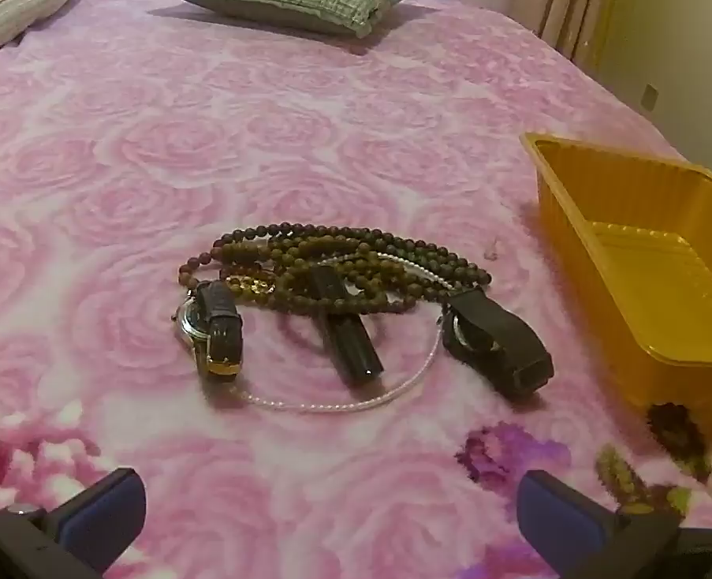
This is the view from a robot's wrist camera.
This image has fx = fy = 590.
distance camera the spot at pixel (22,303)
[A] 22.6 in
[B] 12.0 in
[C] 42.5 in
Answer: B
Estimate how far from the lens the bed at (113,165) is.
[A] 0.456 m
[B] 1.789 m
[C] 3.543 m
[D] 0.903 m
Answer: A
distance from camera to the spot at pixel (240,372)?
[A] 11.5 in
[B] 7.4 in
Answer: A
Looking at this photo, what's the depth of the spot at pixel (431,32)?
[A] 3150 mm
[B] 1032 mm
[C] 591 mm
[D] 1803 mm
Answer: B
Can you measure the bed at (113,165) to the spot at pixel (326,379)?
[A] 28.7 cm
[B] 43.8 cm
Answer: A
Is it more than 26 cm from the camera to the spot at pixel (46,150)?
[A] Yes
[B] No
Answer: A
